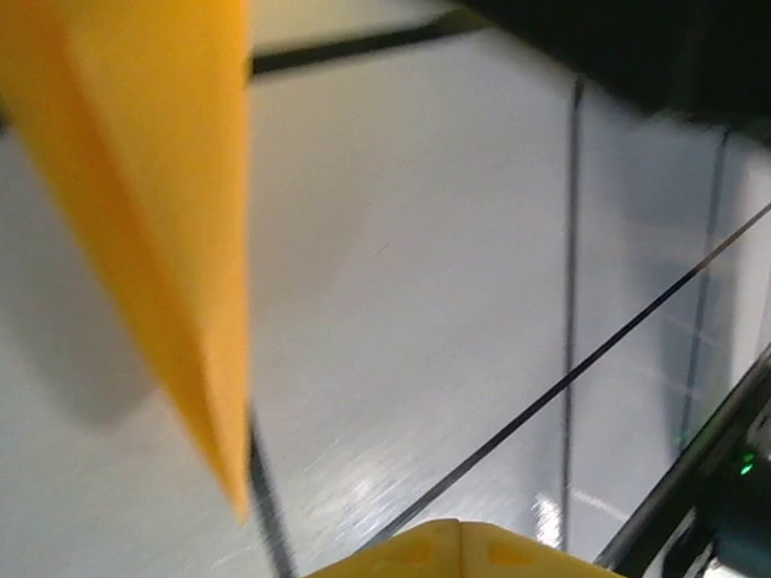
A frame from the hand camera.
Query: Is it a move to the right to line the TCP up with the orange-yellow paper at <101, 22>? Answer yes or no.
Result: no
Query: Give me the depth of the orange-yellow paper at <101, 22>.
Result: 0.073 metres
Query: camera view, up or down, to get the fingers pointed at the orange-yellow paper at <101, 22>
Result: up
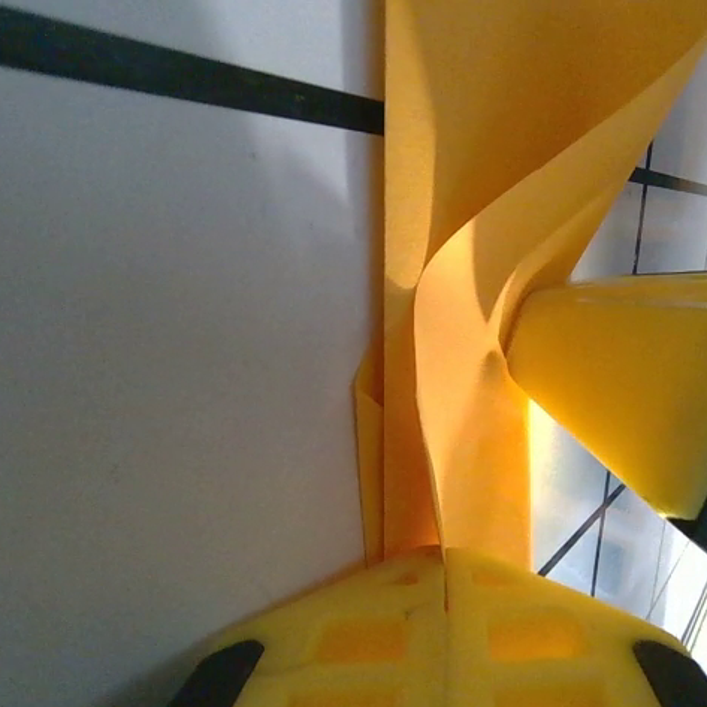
Query: Is it a move to the right to line the TCP up with the orange-yellow paper at <526, 105>? Answer yes or no.
Result: yes
Query: Give me the depth of the orange-yellow paper at <526, 105>.
Result: 0.094 metres
Query: camera view, up or down, to get the fingers pointed at the orange-yellow paper at <526, 105>
Result: up
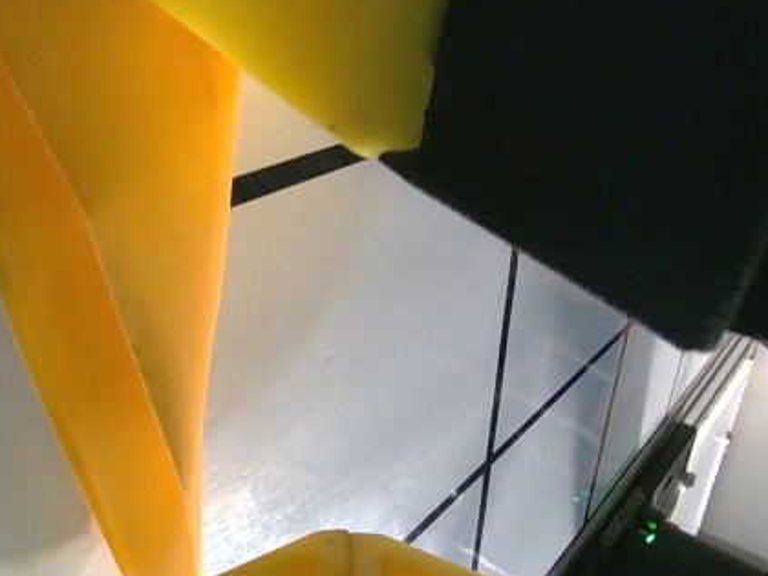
Query: Is it a move to the right to line the TCP up with the orange-yellow paper at <81, 112>? Answer yes or no.
Result: no
Query: Give me the depth of the orange-yellow paper at <81, 112>.
Result: 0.074 metres
Query: camera view, up or down, to get the fingers pointed at the orange-yellow paper at <81, 112>
Result: up
